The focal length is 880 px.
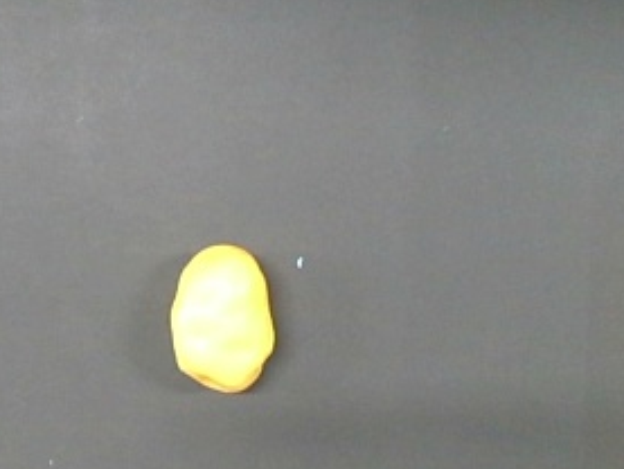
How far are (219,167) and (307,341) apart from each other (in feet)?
0.427

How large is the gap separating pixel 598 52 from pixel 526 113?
0.058m

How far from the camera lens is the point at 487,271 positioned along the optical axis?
60.1 cm

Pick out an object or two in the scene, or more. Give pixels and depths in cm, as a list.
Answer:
- potato (221, 319): 53.2 cm

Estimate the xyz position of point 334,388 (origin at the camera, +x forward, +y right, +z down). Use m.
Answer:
(0.595, 0.014, 0.105)

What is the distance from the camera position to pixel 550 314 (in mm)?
606

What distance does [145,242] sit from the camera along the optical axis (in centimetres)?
57.8

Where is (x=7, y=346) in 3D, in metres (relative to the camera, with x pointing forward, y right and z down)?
(0.571, -0.207, 0.075)

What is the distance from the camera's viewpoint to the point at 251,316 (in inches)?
21.10

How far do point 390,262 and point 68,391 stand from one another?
0.769 ft

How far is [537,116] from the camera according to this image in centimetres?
60.0

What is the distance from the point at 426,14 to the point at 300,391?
0.846ft

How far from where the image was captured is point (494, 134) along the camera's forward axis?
0.597 meters

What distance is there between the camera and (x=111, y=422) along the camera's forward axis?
1.905 feet

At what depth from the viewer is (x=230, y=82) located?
57.9 cm
